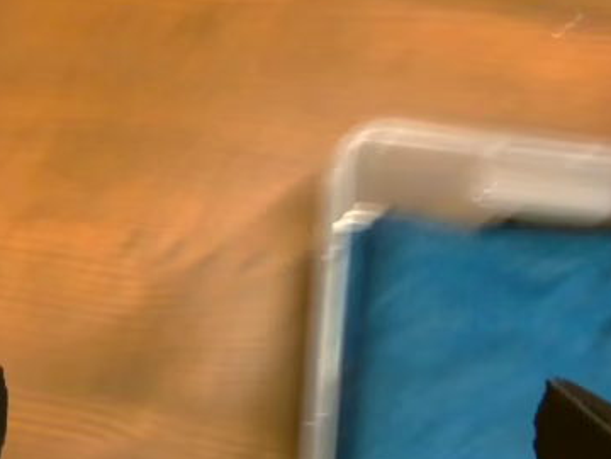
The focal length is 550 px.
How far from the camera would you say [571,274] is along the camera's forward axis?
305 mm

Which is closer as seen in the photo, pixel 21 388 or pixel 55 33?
pixel 21 388

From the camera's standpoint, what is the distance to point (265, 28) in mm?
466

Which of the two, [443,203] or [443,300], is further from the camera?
[443,203]

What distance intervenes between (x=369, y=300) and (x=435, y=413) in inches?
2.55

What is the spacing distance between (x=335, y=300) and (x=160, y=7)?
320 mm

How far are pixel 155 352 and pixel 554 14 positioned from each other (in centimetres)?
44.4

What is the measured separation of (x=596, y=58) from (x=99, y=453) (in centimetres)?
51.1

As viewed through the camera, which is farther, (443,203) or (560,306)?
(443,203)

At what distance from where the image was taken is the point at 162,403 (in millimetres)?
389

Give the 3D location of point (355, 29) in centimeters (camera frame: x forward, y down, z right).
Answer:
(47.4, -17.3, 4.3)

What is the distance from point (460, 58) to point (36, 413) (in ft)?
1.425

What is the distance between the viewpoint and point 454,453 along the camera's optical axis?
28.2 cm

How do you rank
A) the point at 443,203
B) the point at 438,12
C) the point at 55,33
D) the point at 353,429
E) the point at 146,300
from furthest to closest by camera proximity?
1. the point at 438,12
2. the point at 55,33
3. the point at 146,300
4. the point at 443,203
5. the point at 353,429

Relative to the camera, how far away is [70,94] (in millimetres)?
435

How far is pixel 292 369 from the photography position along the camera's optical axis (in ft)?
1.323

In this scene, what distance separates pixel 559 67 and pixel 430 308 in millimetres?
302

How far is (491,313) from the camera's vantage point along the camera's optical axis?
0.982 ft

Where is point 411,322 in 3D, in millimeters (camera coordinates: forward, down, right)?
(295, 48, 55)

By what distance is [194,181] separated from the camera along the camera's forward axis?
42.9cm

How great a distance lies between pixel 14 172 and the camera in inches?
16.37

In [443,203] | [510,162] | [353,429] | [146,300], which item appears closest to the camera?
[353,429]

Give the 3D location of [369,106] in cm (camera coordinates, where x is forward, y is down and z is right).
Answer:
(45.8, -10.2, 5.2)
